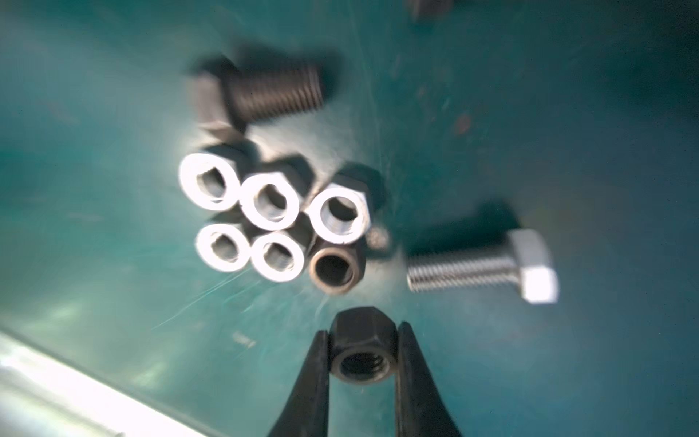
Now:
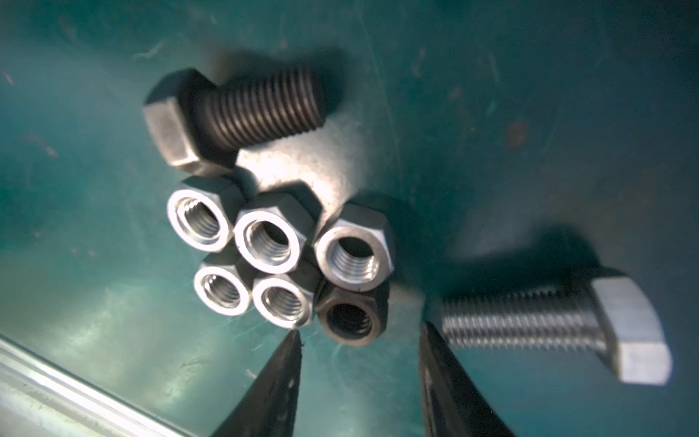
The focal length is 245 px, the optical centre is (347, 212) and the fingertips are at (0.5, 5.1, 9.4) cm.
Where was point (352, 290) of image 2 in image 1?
[338, 243]
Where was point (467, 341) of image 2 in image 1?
[425, 284]
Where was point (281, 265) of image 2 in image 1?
[281, 222]
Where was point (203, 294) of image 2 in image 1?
[206, 250]
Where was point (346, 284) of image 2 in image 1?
[333, 239]
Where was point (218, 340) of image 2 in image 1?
[208, 305]
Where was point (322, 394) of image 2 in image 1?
[304, 352]
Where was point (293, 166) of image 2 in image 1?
[294, 142]
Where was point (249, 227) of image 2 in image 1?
[256, 188]
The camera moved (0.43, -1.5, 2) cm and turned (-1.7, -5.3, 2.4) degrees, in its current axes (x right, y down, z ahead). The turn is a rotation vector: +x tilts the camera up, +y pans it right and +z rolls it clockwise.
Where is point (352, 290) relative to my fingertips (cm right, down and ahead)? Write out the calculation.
Match in image 1: (338, 243)
Lens distortion: small
Corrected for the turn = (338, 243) rotated by (1.7, 5.3, -2.4) degrees = (362, 236)
Parallax in y = 236 - 290 = -54 px
Pixels from centre = 236 - 212 = 24 px
Depth = (focal length * move down - pixels from centre * move ahead) / parallax = (245 * (-1.5) - 24 * 2) / (-54) = (-367.5 - 48) / (-54) = -415.5 / (-54) = 7.7 cm
Right of the camera ≈ 0.2 cm
Down from the camera ≈ 2.3 cm
From the fingertips = (right, down, depth) - fingertips = (0.2, 2.3, 7.7) - (0.5, 5.1, 9.4) = (-0.3, -2.8, -1.7) cm
Between the fingers? no
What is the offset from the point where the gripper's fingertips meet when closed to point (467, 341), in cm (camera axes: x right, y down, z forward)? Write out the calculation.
Match in image 1: (425, 284)
Lens distortion: small
Corrected for the turn = (425, 284) rotated by (1.7, 5.3, -2.4) degrees = (453, 275)
Parallax in y = 275 - 341 = -66 px
Pixels from centre = 275 - 212 = 63 px
Depth = (focal length * move down - pixels from centre * move ahead) / parallax = (245 * (-1.5) - 63 * 2) / (-66) = (-367.5 - 126) / (-66) = -493.5 / (-66) = 7.5 cm
Right of the camera ≈ 3.7 cm
Down from the camera ≈ 3.7 cm
From the fingertips = (right, down, depth) - fingertips = (3.7, 3.7, 7.5) - (0.5, 5.1, 9.4) = (3.2, -1.4, -1.9) cm
Between the fingers? no
